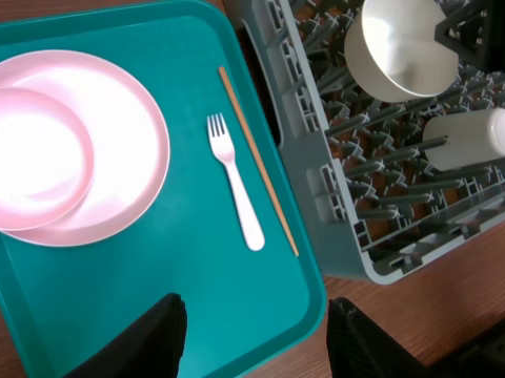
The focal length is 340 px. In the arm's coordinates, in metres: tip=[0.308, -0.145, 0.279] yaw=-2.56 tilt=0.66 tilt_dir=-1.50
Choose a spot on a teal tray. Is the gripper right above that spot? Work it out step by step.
Teal tray: pixel (73, 292)
Spot straight below the gripper: (158, 248)
Offset right in the picture: about -0.078 m
Offset up in the picture: about -0.042 m
Picture right, in the arm's axes = (cos(yaw), sin(yaw)) = (cos(-2.56), sin(-2.56)) = (-0.836, -0.549)
Picture up, in the arm's axes = (-sin(yaw), cos(yaw)) = (0.549, -0.836)
Move = offset right * picture right + offset up * picture up = -0.078 * (-0.836, -0.549) + (-0.042) * (0.549, -0.836) = (0.042, 0.078) m
New position = tip + move = (0.308, -0.145) + (0.042, 0.078) = (0.350, -0.067) m
Length of the move = sqrt(0.042^2 + 0.078^2) = 0.089 m
Lined up (within 0.02 m)? 0.089 >= 0.02, so no
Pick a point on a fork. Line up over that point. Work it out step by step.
Fork: pixel (218, 130)
Spot straight below the gripper: (158, 248)
Offset right in the picture: about 0.059 m
Offset up in the picture: about 0.131 m
Picture right, in the arm's axes = (cos(yaw), sin(yaw)) = (cos(-2.56), sin(-2.56)) = (-0.836, -0.549)
Picture up, in the arm's axes = (-sin(yaw), cos(yaw)) = (0.549, -0.836)
Move = offset right * picture right + offset up * picture up = 0.059 * (-0.836, -0.549) + 0.131 * (0.549, -0.836) = (0.023, -0.142) m
New position = tip + move = (0.308, -0.145) + (0.023, -0.142) = (0.331, -0.287) m
Length of the move = sqrt(0.023^2 + (-0.142)^2) = 0.144 m
Already lined up (within 0.02 m)? 0.144 >= 0.02, so no
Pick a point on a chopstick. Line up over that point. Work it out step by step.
Chopstick: pixel (222, 69)
Spot straight below the gripper: (158, 248)
Offset right in the picture: about 0.062 m
Offset up in the picture: about 0.206 m
Picture right, in the arm's axes = (cos(yaw), sin(yaw)) = (cos(-2.56), sin(-2.56)) = (-0.836, -0.549)
Picture up, in the arm's axes = (-sin(yaw), cos(yaw)) = (0.549, -0.836)
Move = offset right * picture right + offset up * picture up = 0.062 * (-0.836, -0.549) + 0.206 * (0.549, -0.836) = (0.061, -0.206) m
New position = tip + move = (0.308, -0.145) + (0.061, -0.206) = (0.369, -0.351) m
Length of the move = sqrt(0.061^2 + (-0.206)^2) = 0.215 m
Already lined up (within 0.02 m)? 0.215 >= 0.02, so no
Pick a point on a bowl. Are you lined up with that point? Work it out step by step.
Bowl: pixel (9, 159)
Spot straight below the gripper: (158, 248)
Offset right in the picture: about -0.137 m
Offset up in the picture: about 0.083 m
Picture right, in the arm's axes = (cos(yaw), sin(yaw)) = (cos(-2.56), sin(-2.56)) = (-0.836, -0.549)
Picture up, in the arm's axes = (-sin(yaw), cos(yaw)) = (0.549, -0.836)
Move = offset right * picture right + offset up * picture up = -0.137 * (-0.836, -0.549) + 0.083 * (0.549, -0.836) = (0.160, 0.006) m
New position = tip + move = (0.308, -0.145) + (0.160, 0.006) = (0.468, -0.139) m
Length of the move = sqrt(0.160^2 + 0.006^2) = 0.160 m
Lined up (within 0.02 m)? 0.160 >= 0.02, so no
